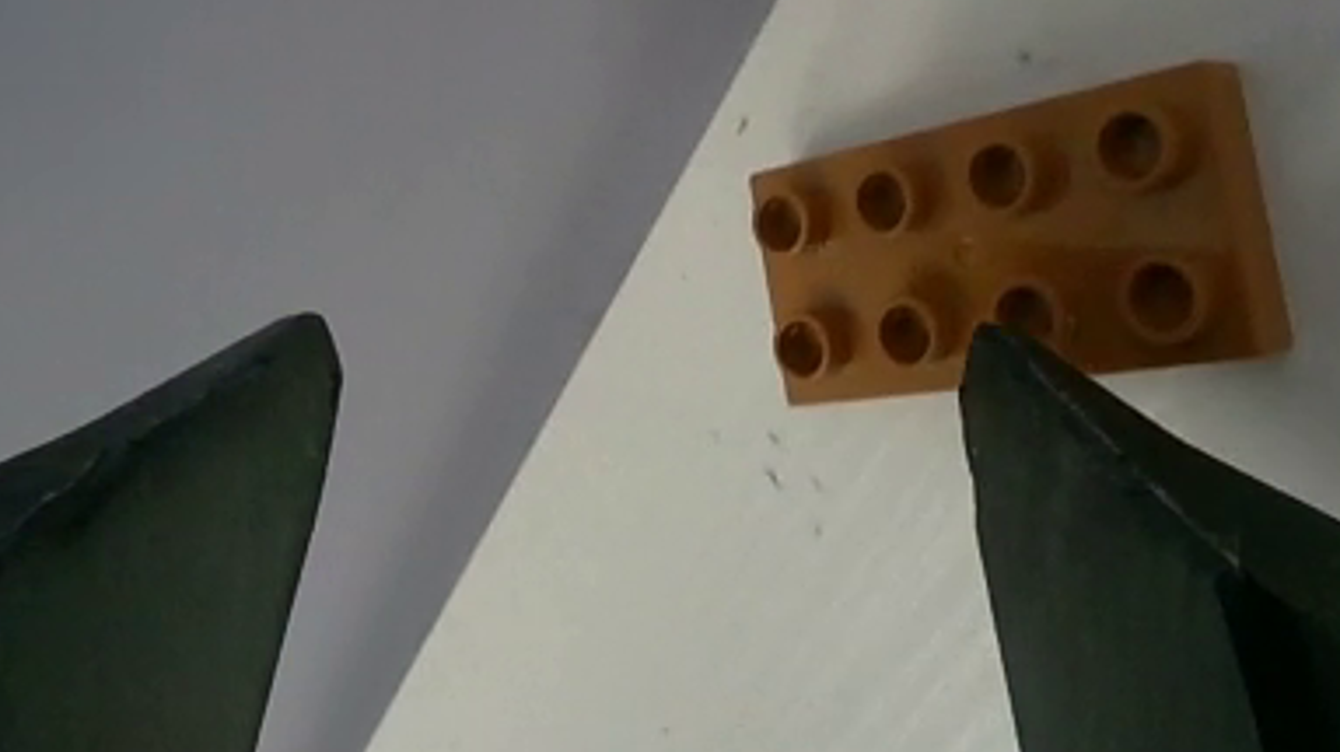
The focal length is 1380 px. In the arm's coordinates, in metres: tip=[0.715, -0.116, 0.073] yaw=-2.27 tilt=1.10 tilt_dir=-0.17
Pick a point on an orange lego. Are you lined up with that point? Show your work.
Orange lego: pixel (1023, 232)
Where the gripper would land if lowered vertically: (833, 337)
Gap right in the image: about 0.025 m
Gap up in the image: about 0.013 m
Image right, in the arm's axes = (cos(yaw), sin(yaw)) = (cos(-2.27), sin(-2.27)) = (-0.644, -0.765)
Image up, in the arm's axes = (-sin(yaw), cos(yaw)) = (0.765, -0.644)
Move = gap right * image right + gap up * image up = 0.025 * (-0.644, -0.765) + 0.013 * (0.765, -0.644) = (-0.006, -0.027) m
Target = tip + move = (0.715, -0.116) + (-0.006, -0.027) = (0.709, -0.143) m
Length of the move = sqrt((-0.006)^2 + (-0.027)^2) = 0.028 m
Lined up (within 0.02 m)? 0.028 >= 0.02, so no
